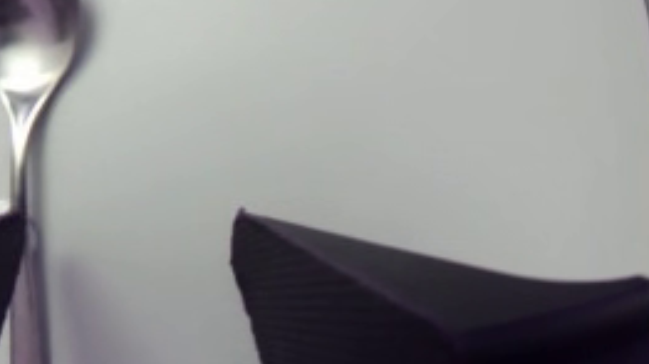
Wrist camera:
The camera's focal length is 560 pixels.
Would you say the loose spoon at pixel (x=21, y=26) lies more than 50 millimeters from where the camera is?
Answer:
Yes.
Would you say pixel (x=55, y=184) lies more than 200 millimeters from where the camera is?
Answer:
No.
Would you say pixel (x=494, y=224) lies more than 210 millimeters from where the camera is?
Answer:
No.
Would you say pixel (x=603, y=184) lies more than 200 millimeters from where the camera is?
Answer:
No.
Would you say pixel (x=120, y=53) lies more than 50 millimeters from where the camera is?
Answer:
Yes.
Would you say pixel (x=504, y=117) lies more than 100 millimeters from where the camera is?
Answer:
Yes.
